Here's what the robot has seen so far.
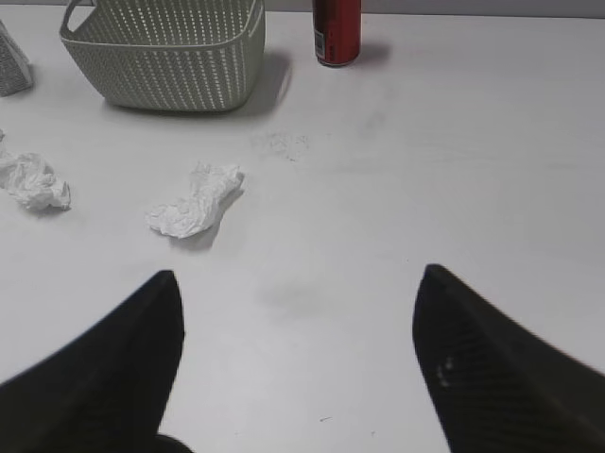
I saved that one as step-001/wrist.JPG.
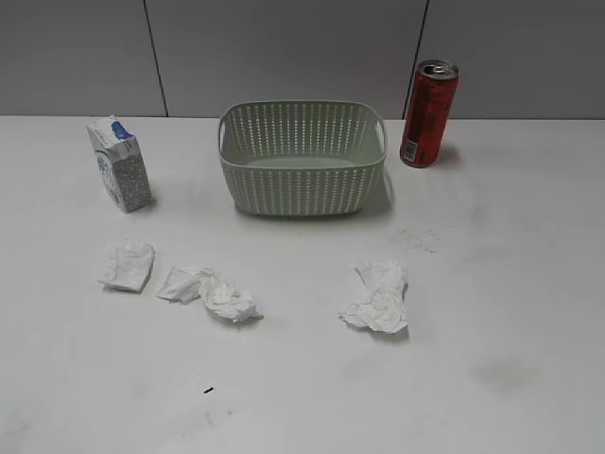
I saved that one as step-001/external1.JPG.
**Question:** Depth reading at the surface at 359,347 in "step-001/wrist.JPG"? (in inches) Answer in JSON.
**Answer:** {"result_in": 12.9}

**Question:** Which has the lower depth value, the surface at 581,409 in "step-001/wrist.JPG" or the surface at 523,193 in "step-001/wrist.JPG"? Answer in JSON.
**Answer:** {"result": "surface at 581,409 in \"step-001/wrist.JPG\""}

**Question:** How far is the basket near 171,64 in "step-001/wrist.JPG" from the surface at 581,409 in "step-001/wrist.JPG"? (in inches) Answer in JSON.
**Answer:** {"result_in": 18.1}

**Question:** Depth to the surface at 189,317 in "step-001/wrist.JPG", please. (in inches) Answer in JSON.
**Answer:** {"result_in": 14.0}

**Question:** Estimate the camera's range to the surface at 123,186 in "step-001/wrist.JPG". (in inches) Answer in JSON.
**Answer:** {"result_in": 17.9}

